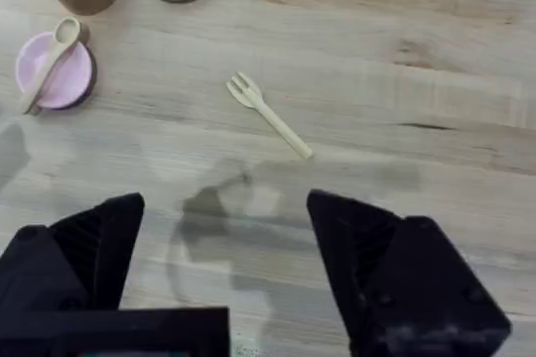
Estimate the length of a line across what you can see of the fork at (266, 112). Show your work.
Actual span ≈ 11.4 cm
Edges: (231, 77), (311, 157)
Apparent span = √((311 - 231)² + (157 - 77)²) = 113 px
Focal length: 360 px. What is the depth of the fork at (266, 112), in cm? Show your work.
Distance from the camera = focal length × actual span / apparent span = 360 × 11.4 / 113 = 36.3 cm
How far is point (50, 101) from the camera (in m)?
0.371
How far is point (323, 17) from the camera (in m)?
0.369
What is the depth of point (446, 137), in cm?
36.3
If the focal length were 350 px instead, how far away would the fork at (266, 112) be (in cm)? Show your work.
Distance from the camera = focal length × actual span / apparent span = 350 × 11.4 / 113 = 35.3 cm
